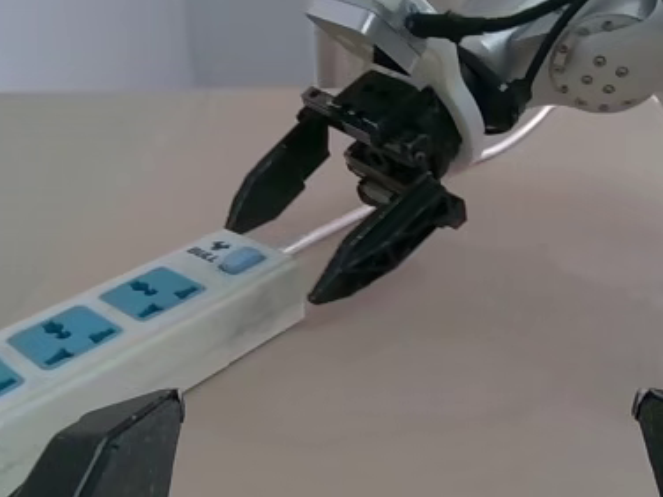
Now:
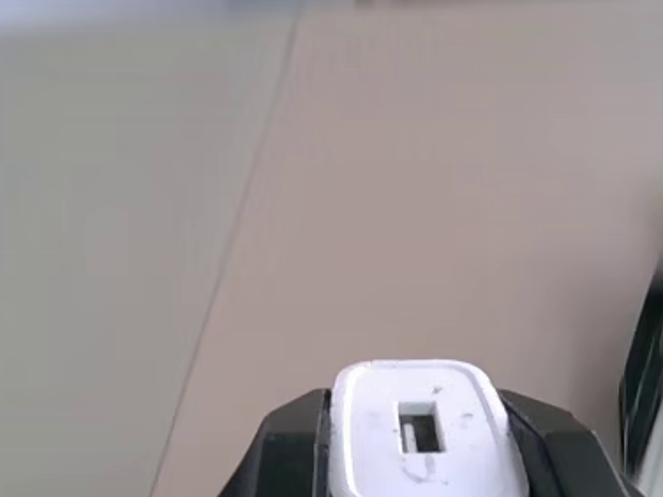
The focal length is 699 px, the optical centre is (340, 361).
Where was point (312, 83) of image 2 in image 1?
[203, 166]
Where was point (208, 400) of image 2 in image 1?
hidden
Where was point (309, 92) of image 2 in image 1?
[197, 171]
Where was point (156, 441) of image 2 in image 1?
out of view
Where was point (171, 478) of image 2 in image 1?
out of view
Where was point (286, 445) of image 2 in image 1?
on the gripper
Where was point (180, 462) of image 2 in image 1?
out of view
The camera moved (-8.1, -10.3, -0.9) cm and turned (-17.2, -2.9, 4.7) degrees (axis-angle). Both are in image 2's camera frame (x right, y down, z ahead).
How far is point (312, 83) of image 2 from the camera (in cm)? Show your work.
In image 1: (203, 166)
Lens distortion: small
With the camera's turn undone = (203, 166) rotated by (17.2, 2.9, -4.7) degrees = (196, -73)
Parallax in y = -73 − 83 = -156 px
Pixels from centre = -73 − 361 = -434 px
Depth = (focal length × move down − pixels from centre × move ahead) ÷ parallax = (699 × (-10.3) − (-434) × (-0.9)) ÷ (-156) = (-7199.7 − 390.6) ÷ (-156) = -7590.3 ÷ (-156) = 48.7 cm
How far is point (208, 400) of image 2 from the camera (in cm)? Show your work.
In image 1: hidden, so can't triangulate
Estimated depth ≈ 33.4 cm
